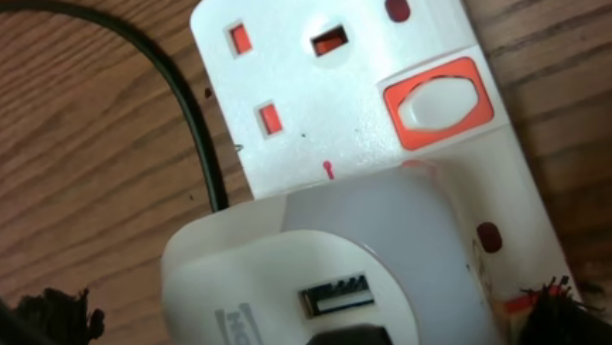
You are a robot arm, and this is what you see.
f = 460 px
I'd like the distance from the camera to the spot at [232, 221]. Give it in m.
0.09 meters.
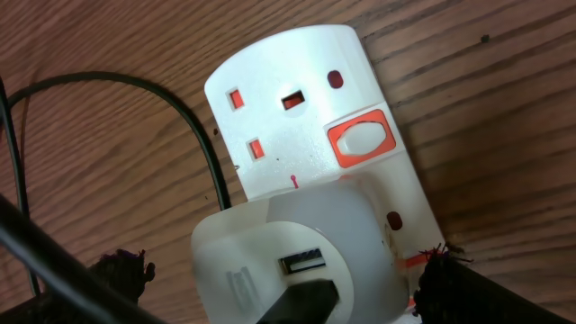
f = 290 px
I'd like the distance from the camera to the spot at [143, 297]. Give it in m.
0.19 meters.
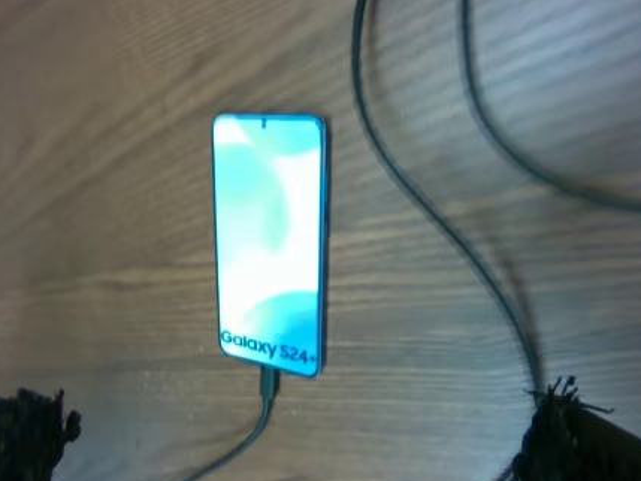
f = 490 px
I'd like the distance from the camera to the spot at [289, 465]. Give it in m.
0.34 meters.
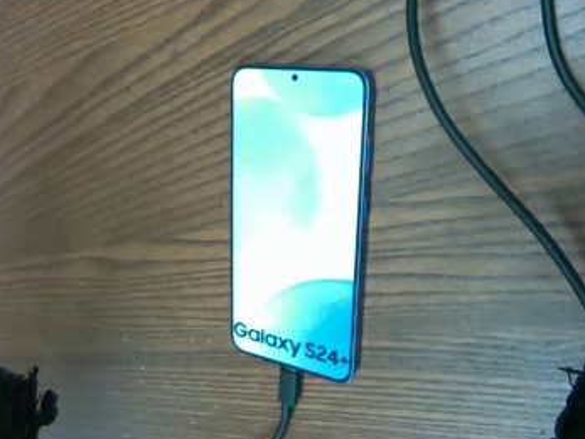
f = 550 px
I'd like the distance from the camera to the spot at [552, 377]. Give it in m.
0.24 meters.
